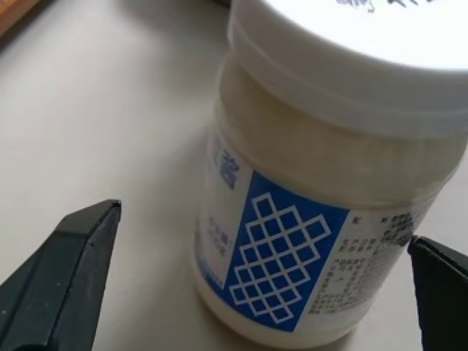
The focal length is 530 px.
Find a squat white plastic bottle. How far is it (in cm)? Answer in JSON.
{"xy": [366, 63], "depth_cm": 8.5}
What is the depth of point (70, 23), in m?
0.263
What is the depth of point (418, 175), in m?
0.100
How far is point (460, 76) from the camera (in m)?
0.086
